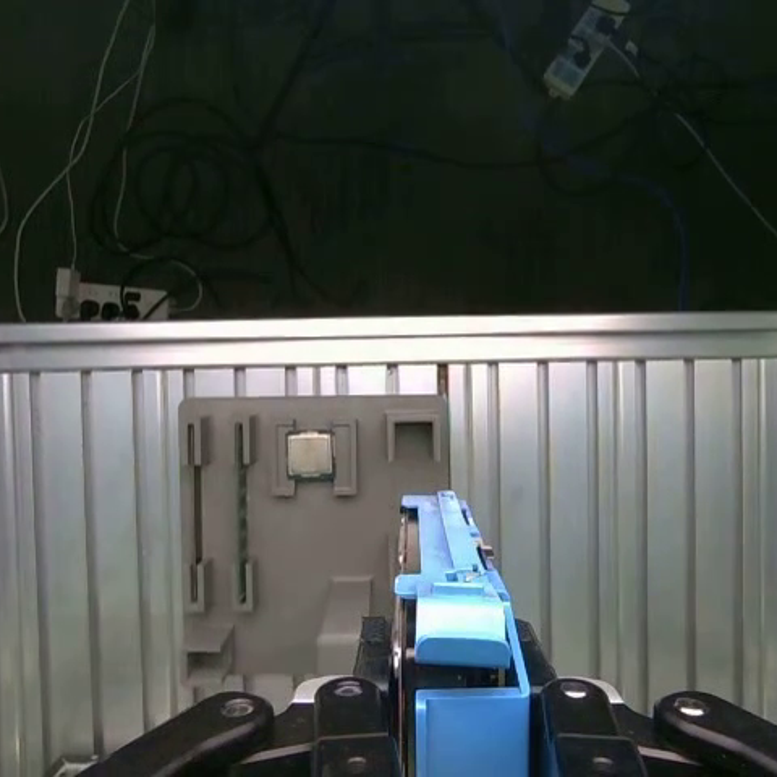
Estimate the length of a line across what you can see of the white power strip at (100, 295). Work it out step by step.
Physical size: about 20.8 cm
Edges: (55, 293), (162, 299)
Size in the image = sqrt((162 - 55)^2 + (299 - 293)^2) = 107 px
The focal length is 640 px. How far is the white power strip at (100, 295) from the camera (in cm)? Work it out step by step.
Distance from the camera = focal length * physical size / size in the image = 640 * 20.8 / 107 = 124.4 cm
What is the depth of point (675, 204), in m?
1.351
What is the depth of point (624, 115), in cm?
133.7
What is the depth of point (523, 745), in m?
0.110
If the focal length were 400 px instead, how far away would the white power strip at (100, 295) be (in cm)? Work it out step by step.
Distance from the camera = focal length * physical size / size in the image = 400 * 20.8 / 107 = 77.8 cm
